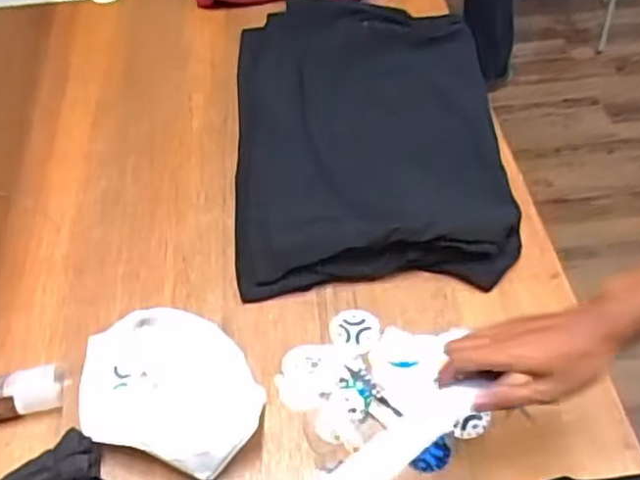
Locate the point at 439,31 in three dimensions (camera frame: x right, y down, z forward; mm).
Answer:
(189, -332, 1089)

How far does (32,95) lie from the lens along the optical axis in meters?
1.032

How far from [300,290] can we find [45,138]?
0.469 m

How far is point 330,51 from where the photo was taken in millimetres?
1063

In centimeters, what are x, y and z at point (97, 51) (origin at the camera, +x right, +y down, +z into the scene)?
(-37.2, -31.6, 109.4)

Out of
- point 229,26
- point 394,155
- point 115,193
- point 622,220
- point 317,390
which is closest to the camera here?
point 317,390

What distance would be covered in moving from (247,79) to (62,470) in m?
0.639

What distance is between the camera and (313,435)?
2.278ft

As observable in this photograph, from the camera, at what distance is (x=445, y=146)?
1024 mm

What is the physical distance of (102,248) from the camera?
86.0 cm

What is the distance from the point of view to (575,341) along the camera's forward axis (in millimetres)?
570

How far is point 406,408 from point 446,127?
1.592 feet

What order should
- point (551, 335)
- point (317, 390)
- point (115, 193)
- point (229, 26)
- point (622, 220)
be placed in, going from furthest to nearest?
point (622, 220)
point (229, 26)
point (115, 193)
point (317, 390)
point (551, 335)

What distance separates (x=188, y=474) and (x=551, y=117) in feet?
6.016

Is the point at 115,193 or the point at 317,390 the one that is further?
the point at 115,193

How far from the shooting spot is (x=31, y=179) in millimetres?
924

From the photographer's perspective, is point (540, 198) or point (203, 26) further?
point (540, 198)

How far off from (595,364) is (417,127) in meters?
0.555

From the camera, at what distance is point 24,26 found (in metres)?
1.123

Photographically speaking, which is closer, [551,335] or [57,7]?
[551,335]

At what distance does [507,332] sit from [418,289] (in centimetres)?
22.2

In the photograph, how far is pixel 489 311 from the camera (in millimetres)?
809

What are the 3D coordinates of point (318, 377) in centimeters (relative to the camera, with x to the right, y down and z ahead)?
(-0.3, 15.2, 73.5)
